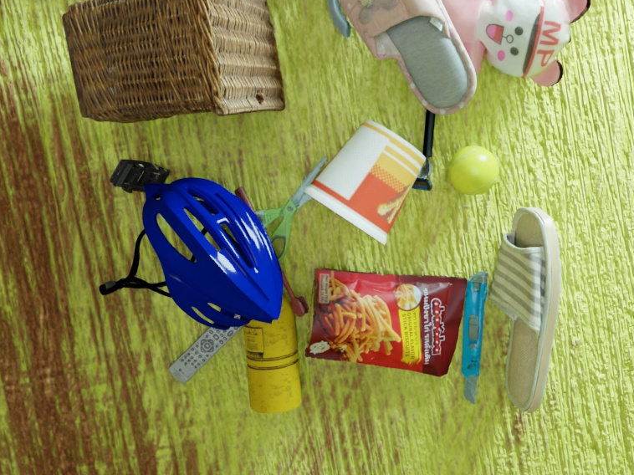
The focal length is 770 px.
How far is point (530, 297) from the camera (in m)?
0.98
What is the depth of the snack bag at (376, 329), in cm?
103.7
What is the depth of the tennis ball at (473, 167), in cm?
100.4
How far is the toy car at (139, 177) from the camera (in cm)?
99.2
